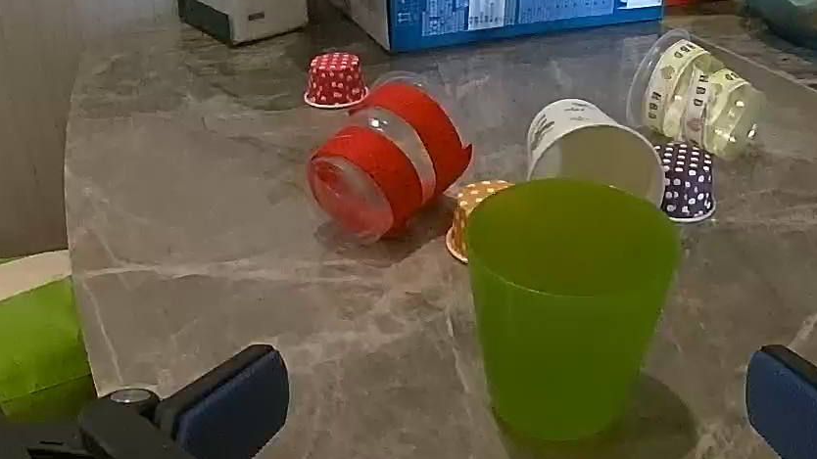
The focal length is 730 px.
1. What's the biggest dimension of the green cup at pixel (572, 261)? Give it in centimeters.
9.8cm
2. teleop here, will the green cup at pixel (572, 261) fit between the pads at 20cm open? Answer yes or no.
yes
3. Which is closest to the camera between the green cup at pixel (572, 261) and the white paper cup at pixel (572, 138)?
the green cup
4. Distance between the white paper cup at pixel (572, 138) and the green cup at pixel (572, 261) please
Give it in centimeters.
9.4cm
